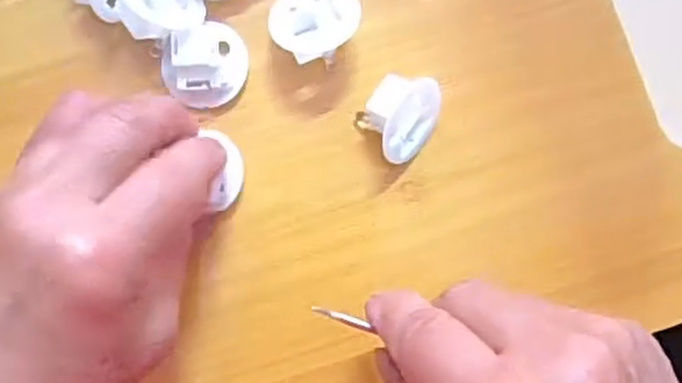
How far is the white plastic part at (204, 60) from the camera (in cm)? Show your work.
Opposite edges: (206, 21), (205, 110)
True span ≈ 3.4 cm
Span in the image = √((206 − 205)² + (110 − 21)²) = 89 px
Focal length ≈ 760 px
Distance = focal length × true span / span in the image = 760 × 3.4 / 89 = 29.0 cm
